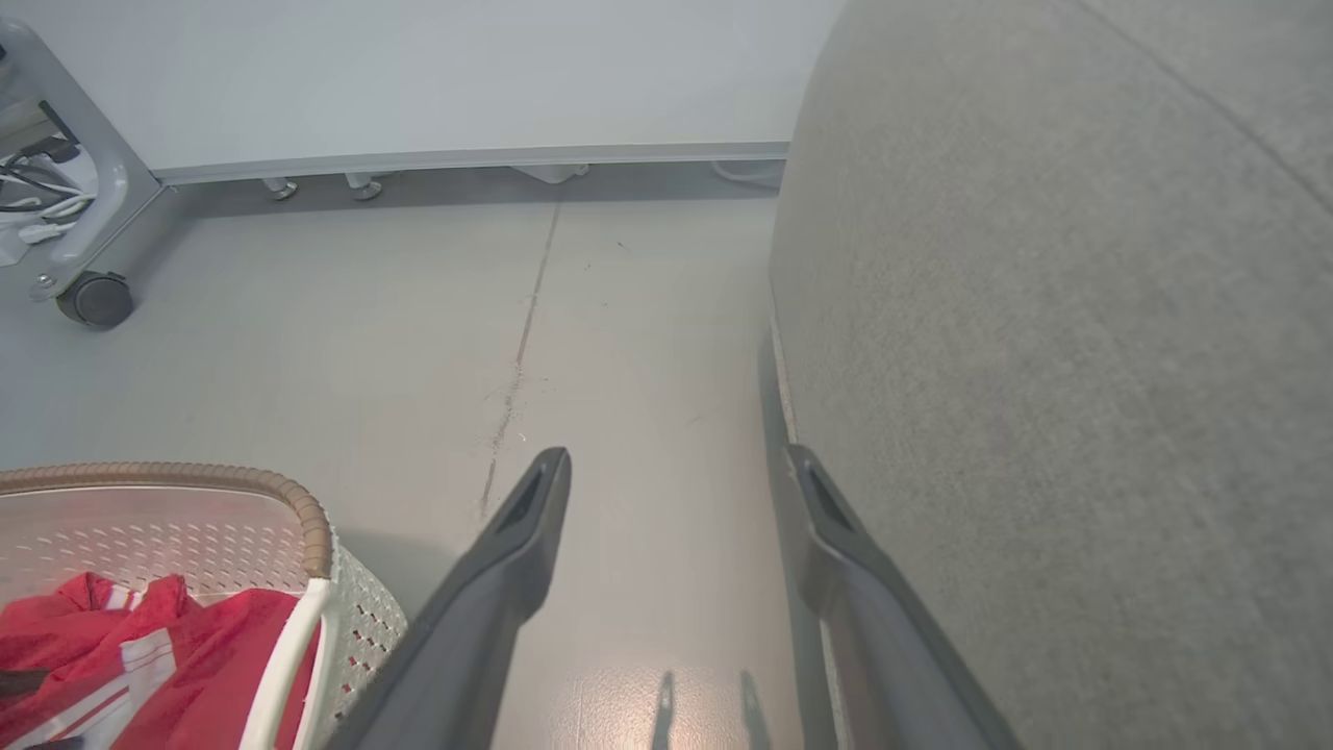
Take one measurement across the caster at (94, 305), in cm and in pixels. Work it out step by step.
Physical span ≈ 5.9 cm
Edges: (92, 327), (97, 273)
Span in the image = √((97 - 92)² + (327 - 273)²) = 54 px
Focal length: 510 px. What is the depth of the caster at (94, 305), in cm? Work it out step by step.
Depth = focal length · physical span / span in the image = 510 · 5.9 / 54 = 55.7 cm
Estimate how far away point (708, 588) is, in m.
0.389
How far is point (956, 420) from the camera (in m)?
0.139
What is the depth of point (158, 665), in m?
0.286
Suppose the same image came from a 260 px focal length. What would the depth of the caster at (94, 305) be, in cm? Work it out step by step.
Depth = focal length · physical span / span in the image = 260 · 5.9 / 54 = 28.4 cm
